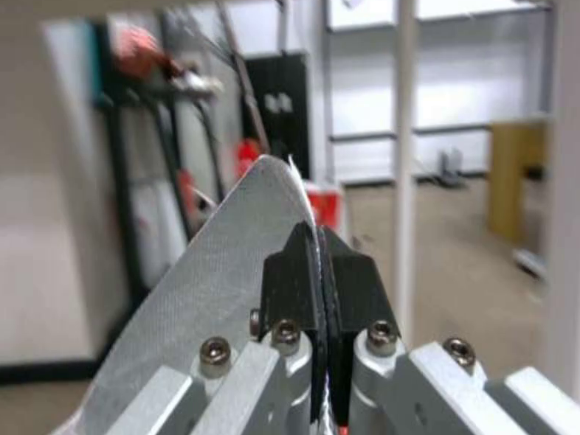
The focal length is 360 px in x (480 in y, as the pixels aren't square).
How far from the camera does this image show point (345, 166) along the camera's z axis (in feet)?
9.947

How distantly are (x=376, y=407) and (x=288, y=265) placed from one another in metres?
0.043

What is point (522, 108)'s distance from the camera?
2945 millimetres

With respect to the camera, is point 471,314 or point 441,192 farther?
point 441,192

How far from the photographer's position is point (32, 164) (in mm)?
897

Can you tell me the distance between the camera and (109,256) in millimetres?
1108

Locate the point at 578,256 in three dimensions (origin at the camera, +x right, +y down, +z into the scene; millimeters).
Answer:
(219, 22, 275)

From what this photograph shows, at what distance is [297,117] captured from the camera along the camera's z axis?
2.890 m

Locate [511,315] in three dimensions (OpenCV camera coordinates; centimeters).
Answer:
(69.9, 23.3, 114.4)

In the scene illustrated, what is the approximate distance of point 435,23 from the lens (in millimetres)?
2586

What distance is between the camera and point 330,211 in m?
1.306

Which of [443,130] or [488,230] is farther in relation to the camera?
[443,130]

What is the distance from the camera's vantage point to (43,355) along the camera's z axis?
0.990 metres

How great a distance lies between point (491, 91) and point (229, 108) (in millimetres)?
2076

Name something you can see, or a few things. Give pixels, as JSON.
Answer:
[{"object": "foil sheet", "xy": [223, 290]}]

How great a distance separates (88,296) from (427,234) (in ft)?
5.149

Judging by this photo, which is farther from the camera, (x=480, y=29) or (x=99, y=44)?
(x=480, y=29)

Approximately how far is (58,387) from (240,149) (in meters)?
1.876
